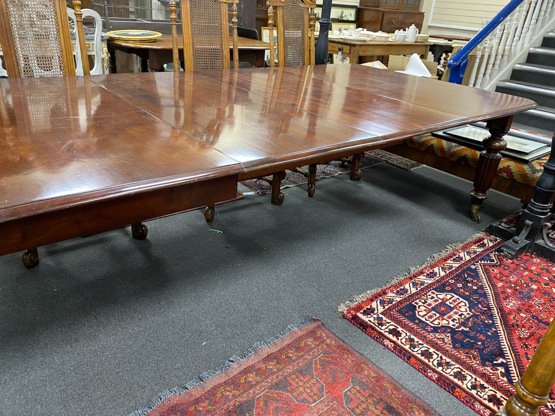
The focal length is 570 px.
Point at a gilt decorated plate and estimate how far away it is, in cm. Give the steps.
Pixel: (134, 35)
Edge pixels: (107, 35), (161, 35)
Size in the image = 161 − 107 = 54 px
Physical size ≈ 42.6 cm
Distance from the camera = focal length × physical size ÷ size in the image = 570 × 42.6 ÷ 54 = 449.7 cm
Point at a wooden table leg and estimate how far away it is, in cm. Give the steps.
Pixel: (489, 163)
Edge pixels: (472, 220), (502, 117)
Size in the image = √((502 − 472)² + (220 − 117)²) = 107 px
Physical size ≈ 65.8 cm
Distance from the camera = focal length × physical size ÷ size in the image = 570 × 65.8 ÷ 107 = 350.5 cm
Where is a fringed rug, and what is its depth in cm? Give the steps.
Pixel: (334, 171)
Edge pixels: (243, 184), (421, 164)
Size in the image = √((421 − 243)² + (184 − 164)²) = 179 px
Physical size ≈ 138.7 cm
Distance from the camera = focal length × physical size ÷ size in the image = 570 × 138.7 ÷ 179 = 441.7 cm
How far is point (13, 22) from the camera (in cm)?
314.5
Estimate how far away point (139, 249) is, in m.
3.195
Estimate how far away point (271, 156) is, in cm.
235.3
